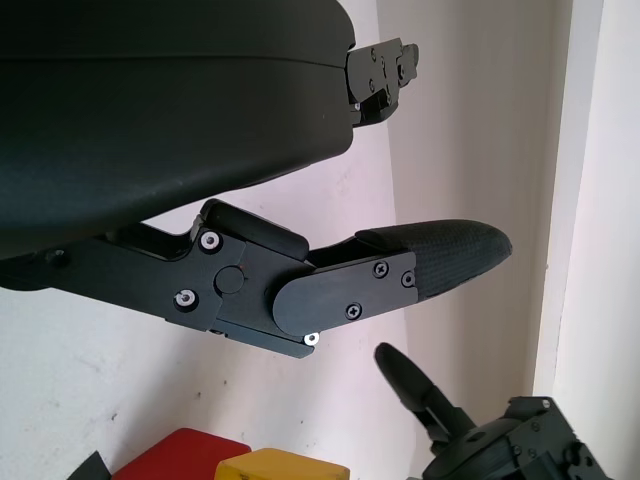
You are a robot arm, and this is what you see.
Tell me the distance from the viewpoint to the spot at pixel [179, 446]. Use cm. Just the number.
15.4
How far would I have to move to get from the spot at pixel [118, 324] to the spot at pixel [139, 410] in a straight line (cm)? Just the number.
3.6
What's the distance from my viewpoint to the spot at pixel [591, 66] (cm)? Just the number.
32.4
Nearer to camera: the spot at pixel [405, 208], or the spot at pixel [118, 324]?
spot at pixel [118, 324]
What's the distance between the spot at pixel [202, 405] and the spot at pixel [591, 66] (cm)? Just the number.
38.5
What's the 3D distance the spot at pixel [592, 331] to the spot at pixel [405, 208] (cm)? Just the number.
26.9
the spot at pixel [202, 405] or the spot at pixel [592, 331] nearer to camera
spot at pixel [202, 405]
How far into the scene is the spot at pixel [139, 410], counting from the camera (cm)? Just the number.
14.8
